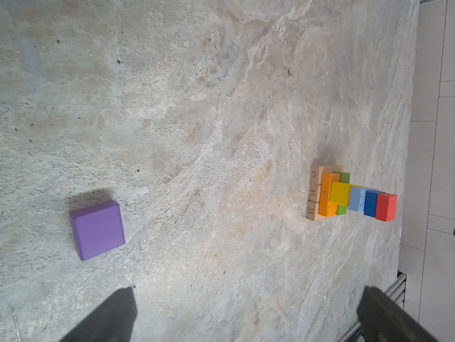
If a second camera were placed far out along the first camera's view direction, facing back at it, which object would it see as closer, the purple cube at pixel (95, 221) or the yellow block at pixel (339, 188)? the yellow block
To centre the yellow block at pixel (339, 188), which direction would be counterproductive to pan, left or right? left
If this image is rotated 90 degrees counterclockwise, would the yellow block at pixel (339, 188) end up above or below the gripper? above
